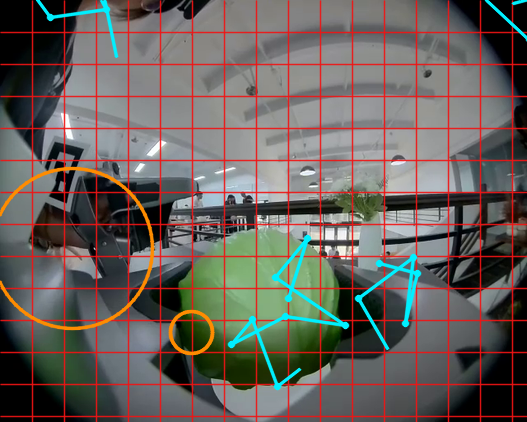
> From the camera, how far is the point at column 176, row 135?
1.62 meters.
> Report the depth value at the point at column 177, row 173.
6.28 meters.
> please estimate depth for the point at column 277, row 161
5.93 meters.
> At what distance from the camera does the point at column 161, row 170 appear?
5.45 meters.
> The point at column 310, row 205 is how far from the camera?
0.65 meters.
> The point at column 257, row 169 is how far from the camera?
4.09 meters.
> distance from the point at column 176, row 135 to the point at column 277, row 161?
4.95 meters.
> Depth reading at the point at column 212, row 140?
2.32 meters.
